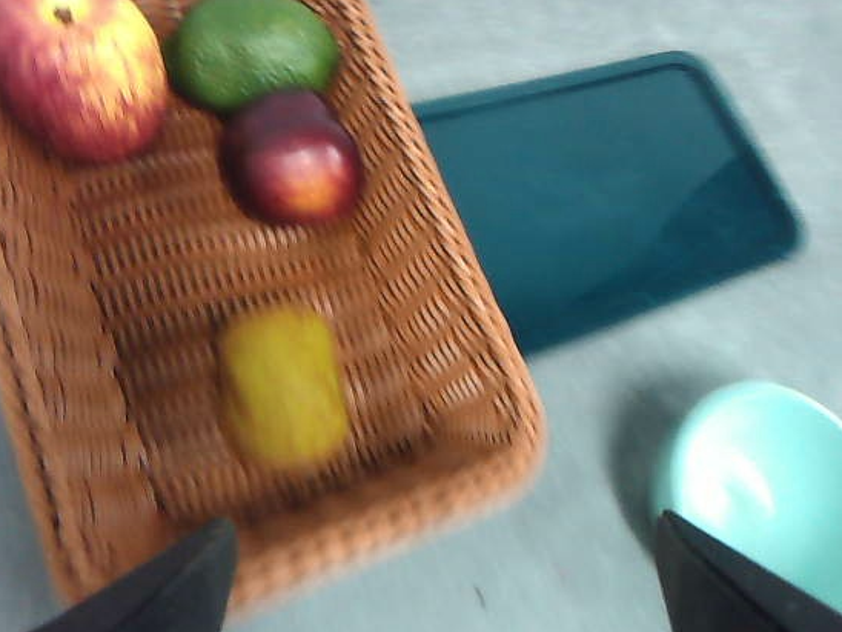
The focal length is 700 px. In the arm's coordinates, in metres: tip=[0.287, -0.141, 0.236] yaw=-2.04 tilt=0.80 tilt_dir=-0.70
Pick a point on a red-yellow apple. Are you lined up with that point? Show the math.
Red-yellow apple: at (76, 71)
Going straight down, the gripper lands at: (343, 620)
Gap right in the image ≈ -0.128 m
Gap up in the image ≈ 0.203 m
Image right, in the arm's axes = (cos(yaw), sin(yaw)) = (cos(-2.04), sin(-2.04)) = (-0.452, -0.892)
Image up, in the arm's axes = (-sin(yaw), cos(yaw)) = (0.892, -0.452)
Move = gap right · image right + gap up · image up = -0.128 · (-0.452, -0.892) + 0.203 · (0.892, -0.452) = (0.239, 0.022) m
Target = tip + move = (0.287, -0.141) + (0.239, 0.022) = (0.526, -0.119) m
Distance to move = √(0.239² + 0.022²) = 0.240 m
Lined up (within 0.02 m)? 0.240 ≥ 0.02, so no
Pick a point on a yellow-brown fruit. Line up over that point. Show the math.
Yellow-brown fruit: at (285, 386)
Going straight down, the gripper lands at: (343, 620)
Gap right in the image ≈ -0.034 m
Gap up in the image ≈ 0.086 m
Image right, in the arm's axes = (cos(yaw), sin(yaw)) = (cos(-2.04), sin(-2.04)) = (-0.452, -0.892)
Image up, in the arm's axes = (-sin(yaw), cos(yaw)) = (0.892, -0.452)
Move = gap right · image right + gap up · image up = -0.034 · (-0.452, -0.892) + 0.086 · (0.892, -0.452) = (0.092, -0.009) m
Target = tip + move = (0.287, -0.141) + (0.092, -0.009) = (0.379, -0.150) m
Distance to move = √(0.092² + (-0.009)²) = 0.092 m
Lined up before the move (within 0.02 m)? 0.092 ≥ 0.02, so no
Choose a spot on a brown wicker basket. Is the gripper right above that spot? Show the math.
Brown wicker basket: at (452, 326)
Going straight down, the gripper lands at: (343, 620)
Gap right in the image ≈ 0.038 m
Gap up in the image ≈ 0.126 m
Image right, in the arm's axes = (cos(yaw), sin(yaw)) = (cos(-2.04), sin(-2.04)) = (-0.452, -0.892)
Image up, in the arm's axes = (-sin(yaw), cos(yaw)) = (0.892, -0.452)
Move = gap right · image right + gap up · image up = 0.038 · (-0.452, -0.892) + 0.126 · (0.892, -0.452) = (0.095, -0.091) m
Target = tip + move = (0.287, -0.141) + (0.095, -0.091) = (0.382, -0.232) m
Distance to move = √(0.095² + (-0.091)²) = 0.132 m
Lined up (within 0.02 m)? 0.132 ≥ 0.02, so no
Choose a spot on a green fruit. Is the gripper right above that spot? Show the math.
Green fruit: at (254, 48)
Going straight down, the gripper lands at: (343, 620)
Gap right in the image ≈ -0.062 m
Gap up in the image ≈ 0.246 m
Image right, in the arm's axes = (cos(yaw), sin(yaw)) = (cos(-2.04), sin(-2.04)) = (-0.452, -0.892)
Image up, in the arm's axes = (-sin(yaw), cos(yaw)) = (0.892, -0.452)
Move = gap right · image right + gap up · image up = -0.062 · (-0.452, -0.892) + 0.246 · (0.892, -0.452) = (0.247, -0.056) m
Target = tip + move = (0.287, -0.141) + (0.247, -0.056) = (0.534, -0.197) m
Distance to move = √(0.247² + (-0.056)²) = 0.253 m
Lined up (within 0.02 m)? 0.253 ≥ 0.02, so no
